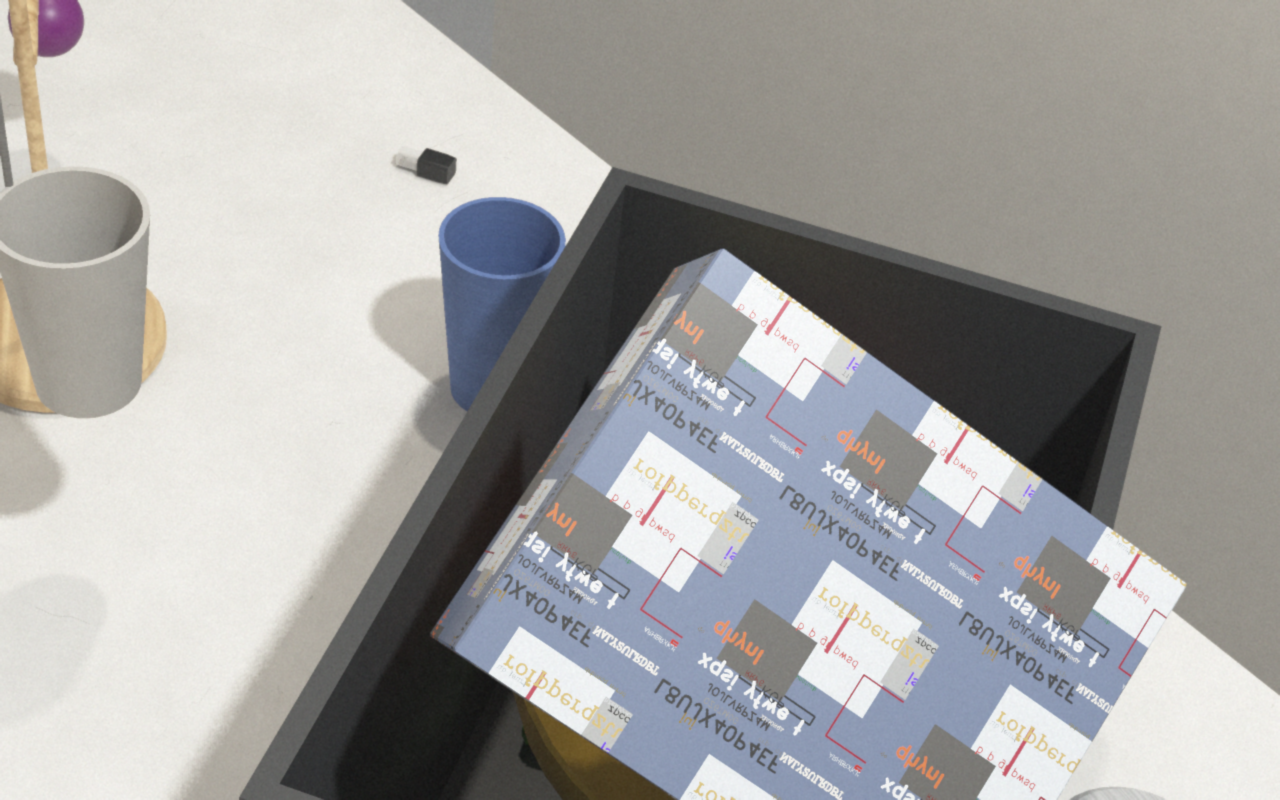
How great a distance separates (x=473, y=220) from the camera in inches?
43.79

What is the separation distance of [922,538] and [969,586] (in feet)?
0.078

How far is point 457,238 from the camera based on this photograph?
3.642 feet

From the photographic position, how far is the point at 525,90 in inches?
78.15

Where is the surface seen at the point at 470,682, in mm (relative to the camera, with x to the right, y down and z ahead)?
(-78, 130, 954)

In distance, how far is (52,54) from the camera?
3.913 ft

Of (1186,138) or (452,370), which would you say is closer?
(452,370)

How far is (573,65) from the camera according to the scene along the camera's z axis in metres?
1.907

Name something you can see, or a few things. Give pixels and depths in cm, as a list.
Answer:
- cup (485, 296): 107.5 cm

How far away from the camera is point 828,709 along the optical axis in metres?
0.701

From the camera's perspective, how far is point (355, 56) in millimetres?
1379

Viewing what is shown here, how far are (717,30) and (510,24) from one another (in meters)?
0.301

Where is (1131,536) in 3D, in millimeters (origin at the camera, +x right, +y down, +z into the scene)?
(380, 106, 1600)

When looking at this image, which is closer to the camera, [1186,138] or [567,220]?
[567,220]

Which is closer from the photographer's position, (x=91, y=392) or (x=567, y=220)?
(x=91, y=392)

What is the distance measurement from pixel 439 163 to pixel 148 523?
0.326 m

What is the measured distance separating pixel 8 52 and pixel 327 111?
0.700ft

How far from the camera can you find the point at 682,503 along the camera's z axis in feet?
2.270
